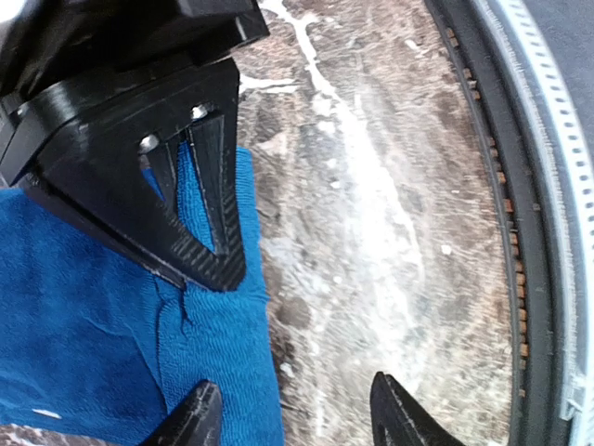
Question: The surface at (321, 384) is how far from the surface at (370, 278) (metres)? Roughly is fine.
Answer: approximately 0.06 m

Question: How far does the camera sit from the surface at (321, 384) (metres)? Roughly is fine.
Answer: approximately 0.15 m

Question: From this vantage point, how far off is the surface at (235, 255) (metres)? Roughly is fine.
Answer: approximately 0.11 m

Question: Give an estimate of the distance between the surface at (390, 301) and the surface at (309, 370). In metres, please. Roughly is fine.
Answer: approximately 0.05 m

